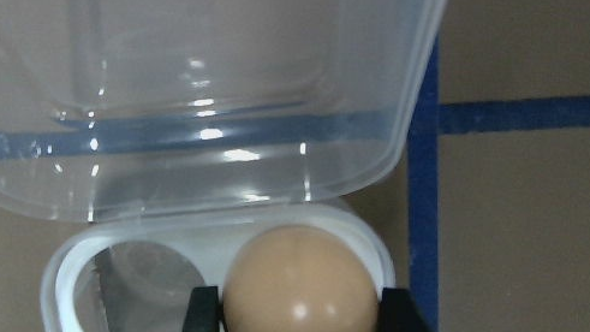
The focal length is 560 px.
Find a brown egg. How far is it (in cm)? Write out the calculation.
Position in the image: (299, 292)
Opposite edges: (222, 300), (376, 319)
Span in pixels = sqrt((376 - 222)**2 + (319 - 300)**2) = 155 px
Actual span ~ 3.9 cm
Distance from the camera = focal length * actual span / span in pixels = 560 * 3.9 / 155 = 14.1 cm
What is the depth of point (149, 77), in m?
0.179
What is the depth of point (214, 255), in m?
0.157
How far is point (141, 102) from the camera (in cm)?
18.0
